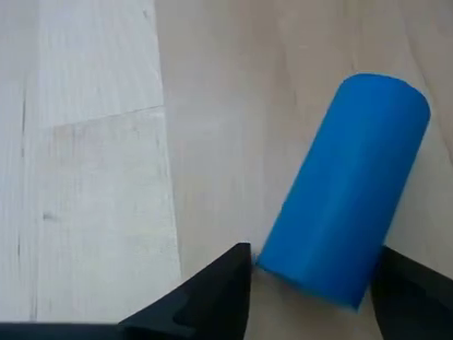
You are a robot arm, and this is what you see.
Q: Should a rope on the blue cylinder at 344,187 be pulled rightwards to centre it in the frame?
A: No.
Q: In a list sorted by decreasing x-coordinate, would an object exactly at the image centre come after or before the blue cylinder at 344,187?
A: After.
